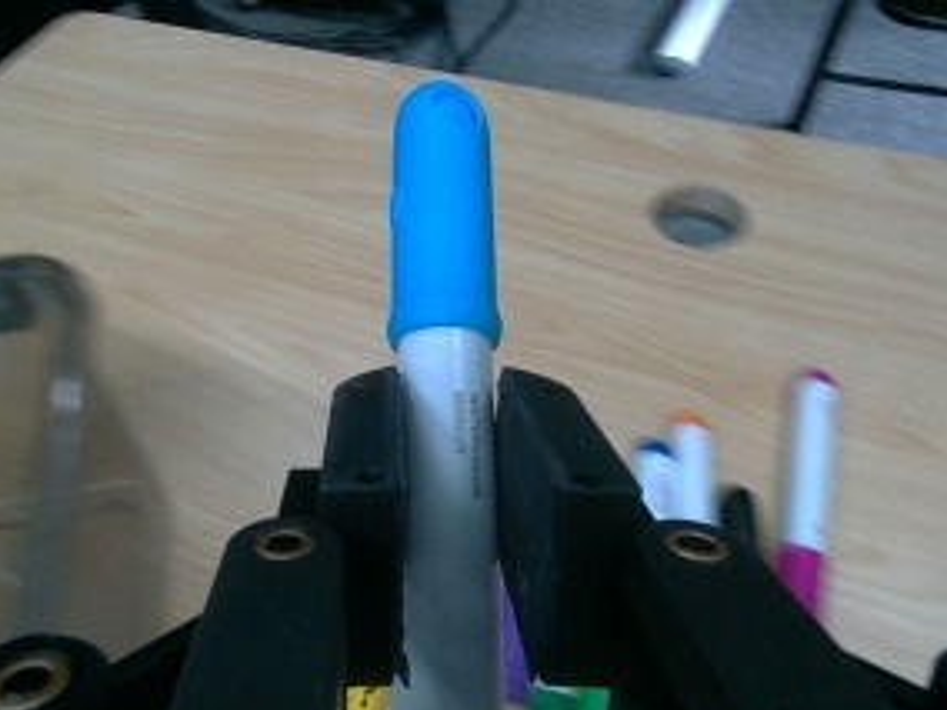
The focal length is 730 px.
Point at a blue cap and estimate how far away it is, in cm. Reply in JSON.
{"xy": [441, 195], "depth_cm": 12.0}
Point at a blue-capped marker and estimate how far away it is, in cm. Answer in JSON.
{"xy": [441, 328], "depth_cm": 10.8}
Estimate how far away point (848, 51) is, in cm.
132.9
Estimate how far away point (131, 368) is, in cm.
38.9
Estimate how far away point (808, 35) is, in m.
1.437
